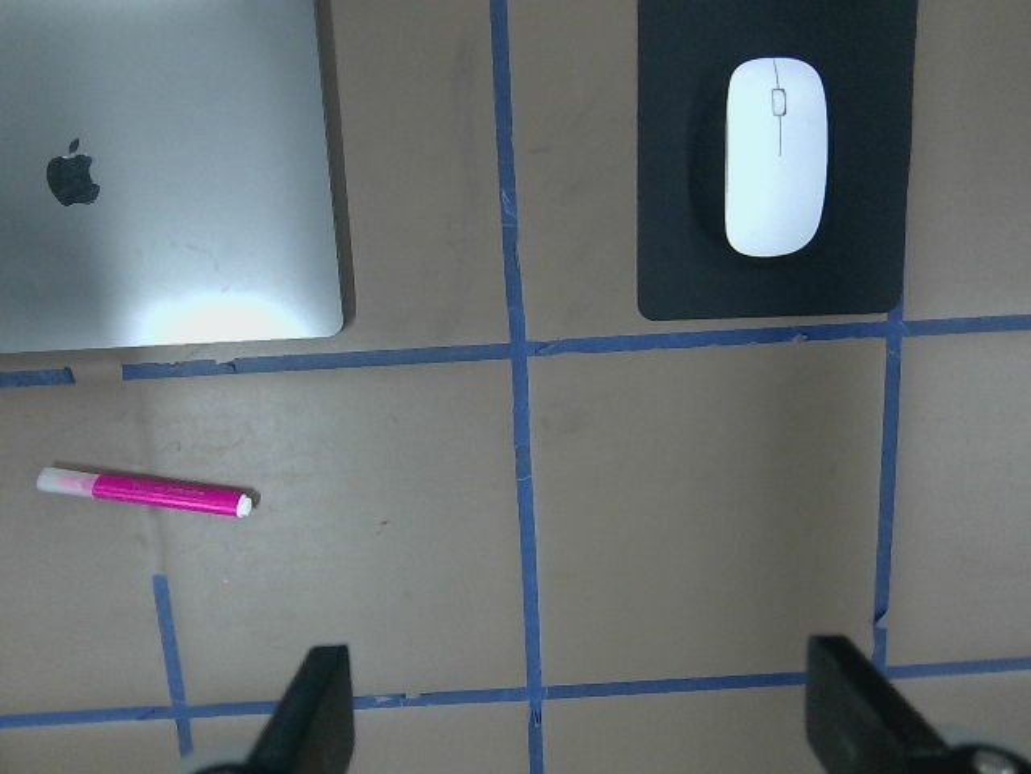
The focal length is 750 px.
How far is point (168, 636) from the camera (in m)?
0.498
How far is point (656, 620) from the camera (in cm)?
50.3
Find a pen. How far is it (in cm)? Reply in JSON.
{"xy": [147, 492], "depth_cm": 46.7}
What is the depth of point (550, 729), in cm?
51.8
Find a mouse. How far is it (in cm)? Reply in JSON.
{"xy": [774, 157], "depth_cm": 42.2}
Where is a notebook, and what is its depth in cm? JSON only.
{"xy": [163, 179], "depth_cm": 43.6}
